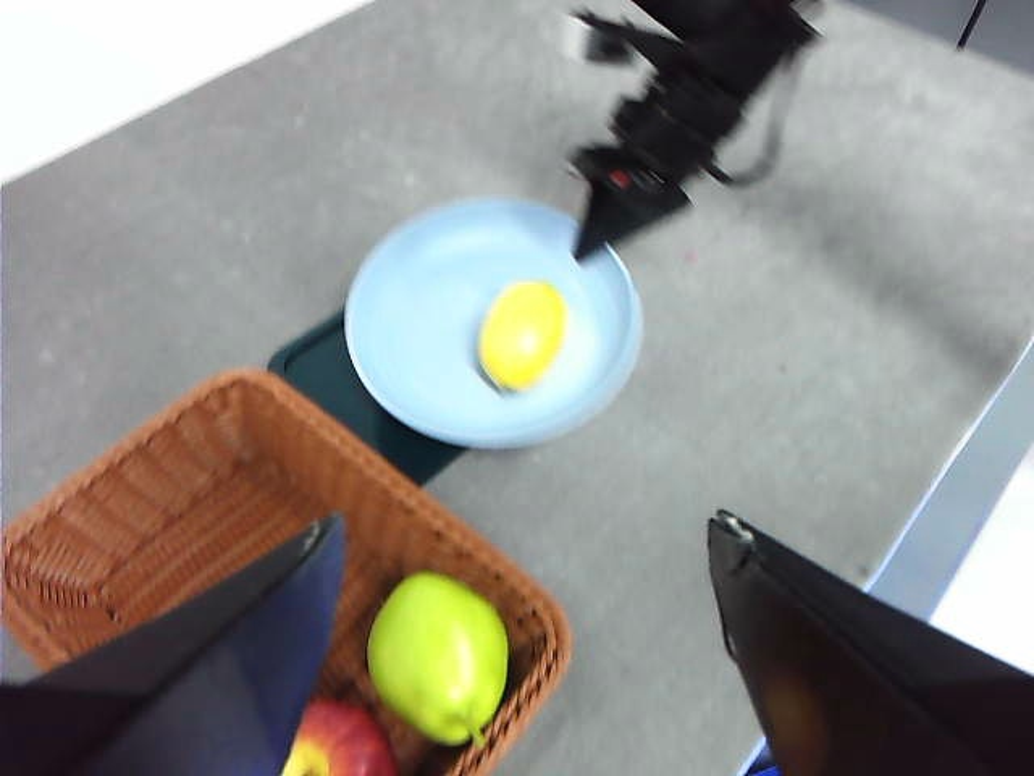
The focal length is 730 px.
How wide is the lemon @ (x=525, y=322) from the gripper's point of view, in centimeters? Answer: approx. 5.8 cm
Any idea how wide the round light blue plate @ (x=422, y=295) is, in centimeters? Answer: approx. 22.4 cm
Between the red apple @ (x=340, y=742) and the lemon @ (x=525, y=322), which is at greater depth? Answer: the lemon
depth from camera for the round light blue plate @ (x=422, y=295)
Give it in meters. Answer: approx. 0.600 m
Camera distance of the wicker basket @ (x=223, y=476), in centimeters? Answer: approx. 49.9 cm
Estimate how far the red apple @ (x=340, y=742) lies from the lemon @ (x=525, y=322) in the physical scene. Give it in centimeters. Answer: approx. 29.8 cm
